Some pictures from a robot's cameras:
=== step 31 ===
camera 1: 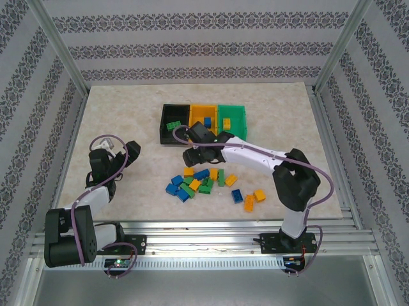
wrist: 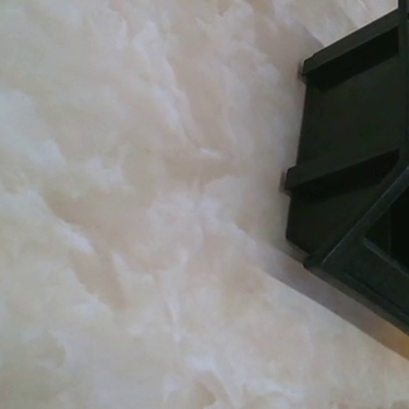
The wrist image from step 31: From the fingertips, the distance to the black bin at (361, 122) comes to 192 mm.
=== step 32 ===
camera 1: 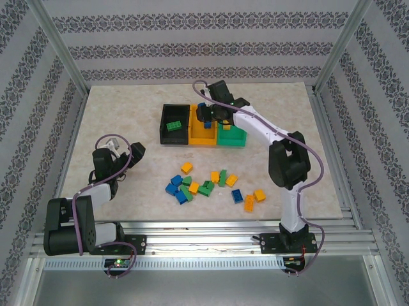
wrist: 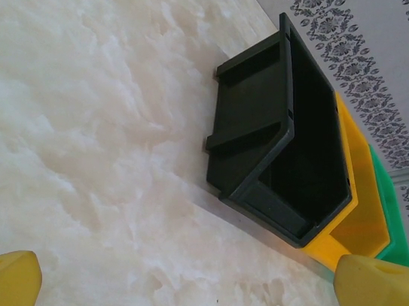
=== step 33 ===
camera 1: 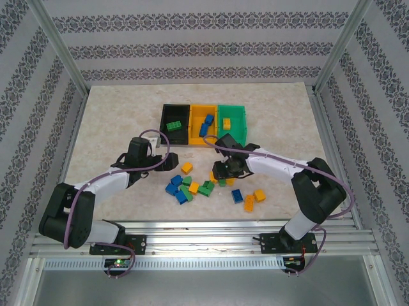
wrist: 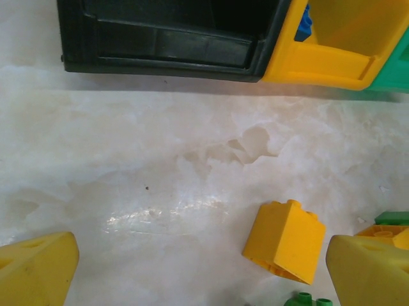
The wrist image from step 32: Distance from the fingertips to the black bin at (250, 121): 158 mm.
